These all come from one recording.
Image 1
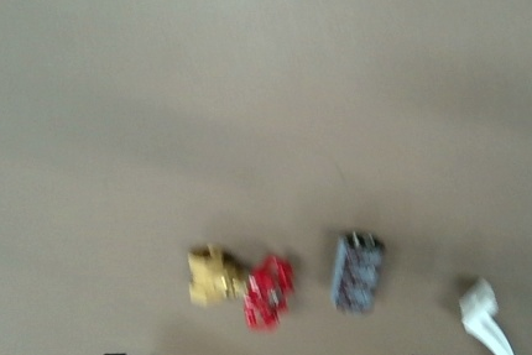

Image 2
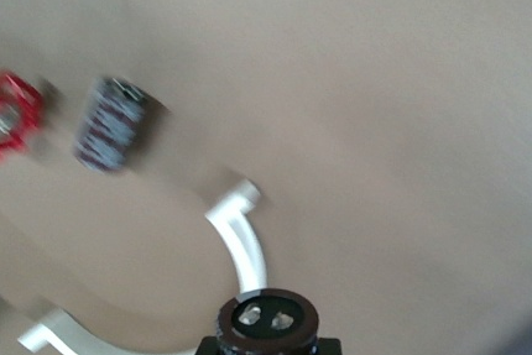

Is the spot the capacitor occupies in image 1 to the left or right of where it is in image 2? right
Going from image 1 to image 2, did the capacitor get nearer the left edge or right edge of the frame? left edge
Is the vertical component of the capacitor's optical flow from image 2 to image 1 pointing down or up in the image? down
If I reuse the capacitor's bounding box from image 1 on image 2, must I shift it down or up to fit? up
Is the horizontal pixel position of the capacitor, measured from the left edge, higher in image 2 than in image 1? no
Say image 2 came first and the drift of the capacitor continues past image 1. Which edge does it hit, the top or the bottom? the bottom
